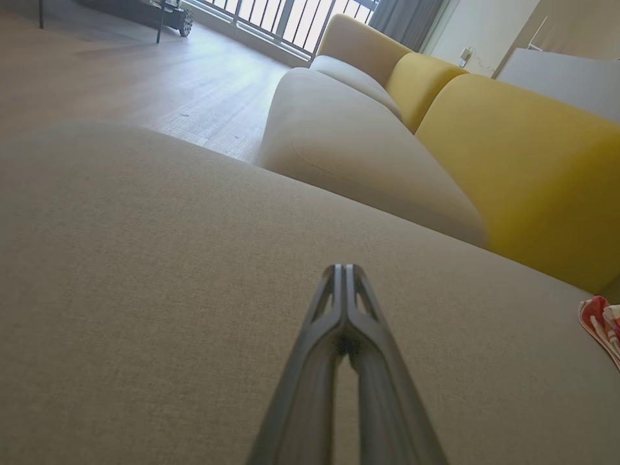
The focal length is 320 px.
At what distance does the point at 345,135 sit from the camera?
796mm

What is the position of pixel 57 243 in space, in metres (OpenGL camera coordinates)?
(-0.172, -0.008, -0.228)

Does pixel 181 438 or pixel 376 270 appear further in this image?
pixel 376 270

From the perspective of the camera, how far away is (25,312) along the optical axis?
0.185 metres

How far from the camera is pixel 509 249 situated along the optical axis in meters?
0.745

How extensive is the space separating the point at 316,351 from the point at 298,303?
18.3 cm

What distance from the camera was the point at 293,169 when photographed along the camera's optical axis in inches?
25.08

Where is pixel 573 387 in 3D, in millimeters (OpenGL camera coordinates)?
(267, -159, -294)

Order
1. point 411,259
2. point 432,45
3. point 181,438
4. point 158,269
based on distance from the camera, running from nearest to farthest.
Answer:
point 181,438 → point 158,269 → point 411,259 → point 432,45

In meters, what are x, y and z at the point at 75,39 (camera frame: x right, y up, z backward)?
(-1.160, 0.953, -1.591)

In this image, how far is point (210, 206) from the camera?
1.041 ft

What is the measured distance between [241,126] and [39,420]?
5.024ft

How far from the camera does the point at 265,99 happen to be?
6.646 ft

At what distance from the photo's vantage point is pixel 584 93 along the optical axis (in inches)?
40.87

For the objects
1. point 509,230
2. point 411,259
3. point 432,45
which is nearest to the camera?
point 411,259

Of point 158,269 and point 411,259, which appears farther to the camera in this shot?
point 411,259

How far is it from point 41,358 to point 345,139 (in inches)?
27.31

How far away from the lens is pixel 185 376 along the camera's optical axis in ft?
0.610

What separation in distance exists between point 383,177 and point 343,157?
3.86 inches

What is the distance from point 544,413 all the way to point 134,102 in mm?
1544

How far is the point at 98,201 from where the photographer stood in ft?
0.900

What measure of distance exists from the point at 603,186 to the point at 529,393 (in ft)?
2.023

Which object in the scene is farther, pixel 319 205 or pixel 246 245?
pixel 319 205
